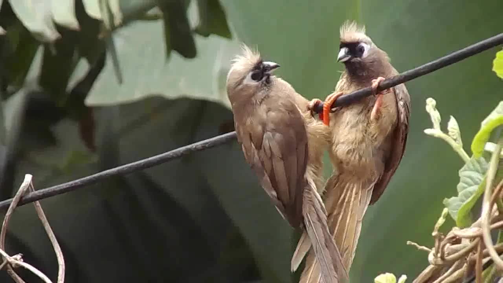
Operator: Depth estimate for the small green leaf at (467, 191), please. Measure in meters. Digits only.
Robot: 0.418
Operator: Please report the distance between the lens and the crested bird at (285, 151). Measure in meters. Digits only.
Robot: 0.510
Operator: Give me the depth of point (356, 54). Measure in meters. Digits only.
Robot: 0.549
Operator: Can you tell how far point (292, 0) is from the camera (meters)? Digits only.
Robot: 0.736
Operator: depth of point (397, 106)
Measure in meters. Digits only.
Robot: 0.531
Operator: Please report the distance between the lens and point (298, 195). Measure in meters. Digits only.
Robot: 0.497
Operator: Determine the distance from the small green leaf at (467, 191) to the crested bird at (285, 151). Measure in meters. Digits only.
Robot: 0.126
